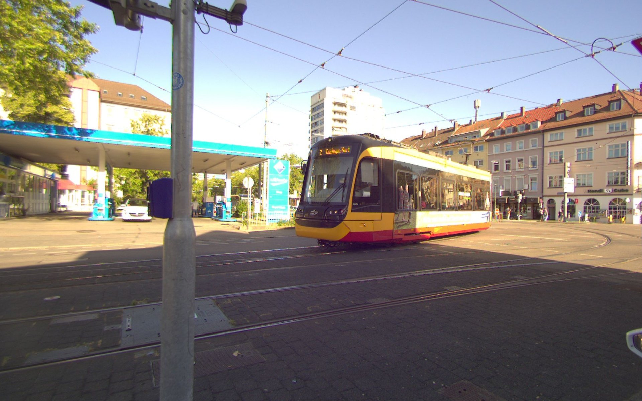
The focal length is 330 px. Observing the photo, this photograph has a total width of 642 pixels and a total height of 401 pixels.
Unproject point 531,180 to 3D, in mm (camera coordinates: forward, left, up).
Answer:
(56605, -35777, 3639)

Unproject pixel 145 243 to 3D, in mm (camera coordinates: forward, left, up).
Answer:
(11702, 6308, -1383)

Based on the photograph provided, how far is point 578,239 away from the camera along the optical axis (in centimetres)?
1360

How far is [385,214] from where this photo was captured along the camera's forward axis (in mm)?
10078

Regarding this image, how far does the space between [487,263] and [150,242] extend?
10966 millimetres

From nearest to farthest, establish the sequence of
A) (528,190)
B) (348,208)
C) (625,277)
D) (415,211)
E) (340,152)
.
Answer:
1. (625,277)
2. (348,208)
3. (340,152)
4. (415,211)
5. (528,190)

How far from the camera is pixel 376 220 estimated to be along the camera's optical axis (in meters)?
9.80

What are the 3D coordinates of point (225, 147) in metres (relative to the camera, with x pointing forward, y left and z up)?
(22.42, 6.65, 3.62)

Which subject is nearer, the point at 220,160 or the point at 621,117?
the point at 220,160

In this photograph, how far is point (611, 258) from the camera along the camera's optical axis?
893 centimetres

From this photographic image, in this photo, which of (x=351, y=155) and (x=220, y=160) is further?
(x=220, y=160)

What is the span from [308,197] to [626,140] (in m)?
55.4

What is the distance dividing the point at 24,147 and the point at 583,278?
1215 inches

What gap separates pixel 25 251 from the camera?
957 cm

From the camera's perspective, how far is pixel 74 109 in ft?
156

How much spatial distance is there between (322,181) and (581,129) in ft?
185

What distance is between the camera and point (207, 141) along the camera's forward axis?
71.6 feet

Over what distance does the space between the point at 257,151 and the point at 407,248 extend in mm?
16154

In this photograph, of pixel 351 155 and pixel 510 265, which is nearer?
pixel 510 265

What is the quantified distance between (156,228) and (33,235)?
4645 mm

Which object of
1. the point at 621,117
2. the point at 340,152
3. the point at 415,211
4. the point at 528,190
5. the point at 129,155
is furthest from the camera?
the point at 528,190

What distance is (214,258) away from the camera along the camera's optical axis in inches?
315

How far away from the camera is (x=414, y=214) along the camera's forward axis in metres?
11.3
